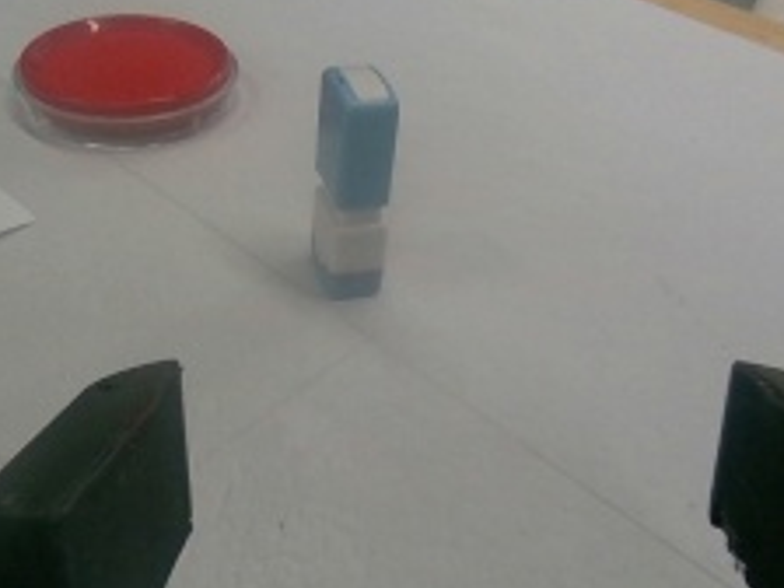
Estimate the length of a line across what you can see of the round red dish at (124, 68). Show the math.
True size: about 7.6 cm
Edges: (19, 68), (232, 68)
Size in the image = 232 - 19 = 213 px
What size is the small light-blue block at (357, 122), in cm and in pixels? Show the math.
True size: about 3.4 cm
Edges: (352, 208), (361, 69)
Size in the image = sqrt((361 - 352)^2 + (208 - 69)^2) = 139 px
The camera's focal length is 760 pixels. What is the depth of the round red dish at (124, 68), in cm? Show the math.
Distance from the camera = focal length * true size / size in the image = 760 * 7.6 / 213 = 27.1 cm
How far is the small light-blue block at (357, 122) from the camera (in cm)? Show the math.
Distance from the camera = focal length * true size / size in the image = 760 * 3.4 / 139 = 18.6 cm
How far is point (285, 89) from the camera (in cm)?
30.5
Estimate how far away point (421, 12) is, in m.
0.368
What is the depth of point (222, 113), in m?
0.288
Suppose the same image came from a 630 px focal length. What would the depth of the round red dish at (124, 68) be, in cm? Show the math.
Distance from the camera = focal length * true size / size in the image = 630 * 7.6 / 213 = 22.5 cm
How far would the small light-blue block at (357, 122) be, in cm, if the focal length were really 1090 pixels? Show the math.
Distance from the camera = focal length * true size / size in the image = 1090 * 3.4 / 139 = 26.7 cm
